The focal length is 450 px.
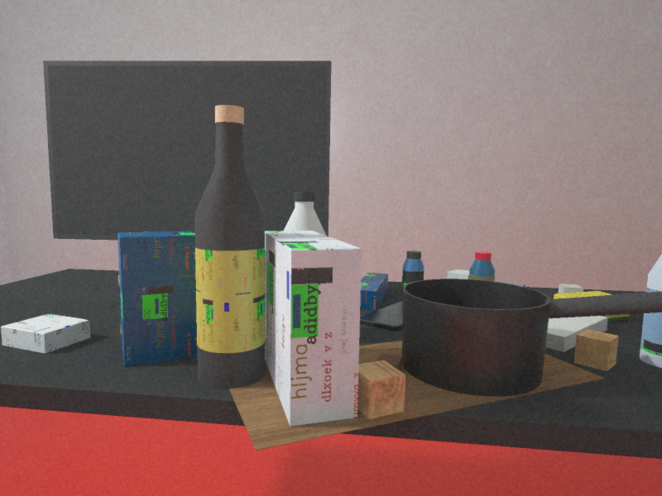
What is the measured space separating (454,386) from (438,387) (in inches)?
0.72

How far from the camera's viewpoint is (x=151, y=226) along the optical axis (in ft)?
2.890

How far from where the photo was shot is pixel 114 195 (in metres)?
0.878

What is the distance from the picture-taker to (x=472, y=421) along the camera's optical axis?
437 millimetres

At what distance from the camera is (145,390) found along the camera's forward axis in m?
0.480

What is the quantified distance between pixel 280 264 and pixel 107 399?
0.791ft

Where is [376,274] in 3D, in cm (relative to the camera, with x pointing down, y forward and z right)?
(5.7, 99.3, 9.9)

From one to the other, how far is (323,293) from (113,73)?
70.5cm

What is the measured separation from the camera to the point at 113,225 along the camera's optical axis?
2.905 feet

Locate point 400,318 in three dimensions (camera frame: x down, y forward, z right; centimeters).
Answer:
(11.7, 74.3, 11.4)

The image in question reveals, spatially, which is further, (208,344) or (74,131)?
(74,131)

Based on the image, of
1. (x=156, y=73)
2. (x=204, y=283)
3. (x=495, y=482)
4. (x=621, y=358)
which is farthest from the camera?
(x=495, y=482)

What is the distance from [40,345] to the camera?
1.906 feet

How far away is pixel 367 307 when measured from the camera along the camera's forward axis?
0.826 m

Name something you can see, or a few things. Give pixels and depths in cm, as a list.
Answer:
- monitor [165, 140]: 85.9 cm
- cube [380, 389]: 42.5 cm
- box [45, 333]: 57.9 cm
- block [596, 350]: 56.1 cm

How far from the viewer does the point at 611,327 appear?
742 millimetres

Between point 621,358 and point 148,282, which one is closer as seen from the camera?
point 148,282

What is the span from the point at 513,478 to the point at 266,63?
5.735 ft
